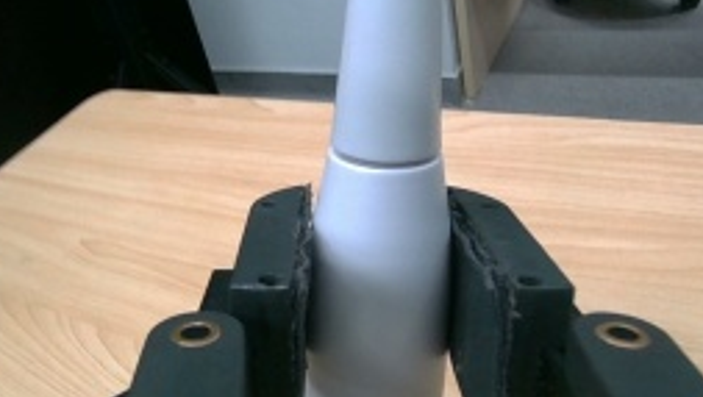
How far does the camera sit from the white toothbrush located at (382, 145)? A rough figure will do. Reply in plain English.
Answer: Roughly 85 millimetres.
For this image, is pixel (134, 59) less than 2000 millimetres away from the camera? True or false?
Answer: true
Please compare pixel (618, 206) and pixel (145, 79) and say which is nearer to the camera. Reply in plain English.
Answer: That's pixel (618, 206).
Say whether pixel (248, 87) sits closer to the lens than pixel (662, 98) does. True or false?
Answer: false
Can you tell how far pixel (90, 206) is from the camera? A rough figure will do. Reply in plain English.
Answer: Roughly 426 millimetres.
